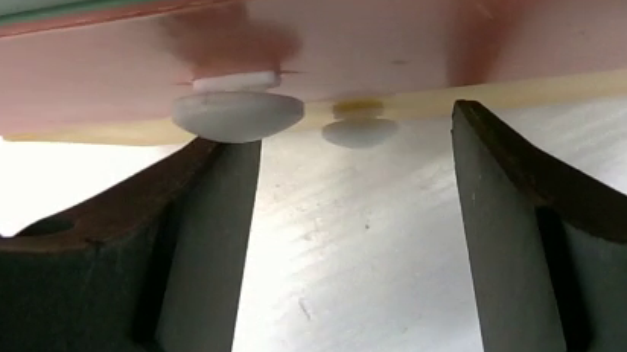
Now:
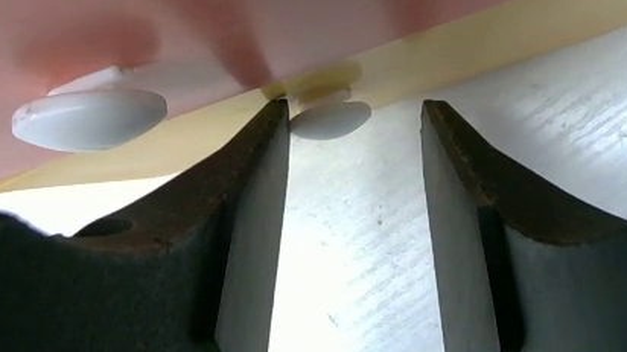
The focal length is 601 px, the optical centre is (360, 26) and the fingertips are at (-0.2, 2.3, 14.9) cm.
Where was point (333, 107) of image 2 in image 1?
[365, 121]
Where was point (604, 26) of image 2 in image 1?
[608, 90]
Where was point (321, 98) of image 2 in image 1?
[356, 112]
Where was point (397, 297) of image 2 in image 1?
[374, 299]
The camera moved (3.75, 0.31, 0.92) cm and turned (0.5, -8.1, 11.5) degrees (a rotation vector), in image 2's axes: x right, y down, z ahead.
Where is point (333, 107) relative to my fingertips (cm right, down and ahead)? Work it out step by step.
In image 1: (365, 121)
Lens distortion: small
With the camera's turn undone = (365, 121) rotated by (-0.5, 8.1, -11.5) degrees = (470, 116)
Parallax in x = 470 - 333 = 137 px
Pixels from centre = 470 - 360 = 110 px
Depth = (focal length * move right - pixels from centre * move ahead) / parallax = (601 * 3.75 - 110 * 0.92) / 137 = (2253.75 - 101.2) / 137 = 2152.55 / 137 = 15.7 cm
Right of the camera = (x - centre x) * depth / focal length = (333 - 360) * 15.7 / 601 = -0.7 cm
Down from the camera = (y - centre y) * depth / focal length = (107 - 26) * 15.7 / 601 = 2.1 cm
From the fingertips = (right, down, depth) - fingertips = (-0.7, 2.1, 15.7) - (-0.2, 2.3, 14.9) = (-0.5, -0.2, 0.8) cm
Would closing now pinch that exact spot? maybe
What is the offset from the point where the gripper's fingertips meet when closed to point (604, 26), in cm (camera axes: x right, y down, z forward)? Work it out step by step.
In image 1: (608, 90)
Lens distortion: small
With the camera's turn undone = (608, 90) rotated by (-0.5, 8.1, -11.5) degrees = (723, 37)
Parallax in x = 723 - 604 = 119 px
Pixels from centre = 723 - 360 = 363 px
Depth = (focal length * move right - pixels from centre * move ahead) / parallax = (601 * 3.75 - 363 * 0.92) / 119 = (2253.75 - 333.96) / 119 = 1919.79 / 119 = 16.1 cm
Right of the camera = (x - centre x) * depth / focal length = (604 - 360) * 16.1 / 601 = 6.5 cm
Down from the camera = (y - centre y) * depth / focal length = (26 - 26) * 16.1 / 601 = 0.0 cm
From the fingertips = (right, down, depth) - fingertips = (6.5, 0.0, 16.1) - (-0.2, 2.3, 14.9) = (6.7, -2.3, 1.2) cm
Would closing now pinch that exact spot? no
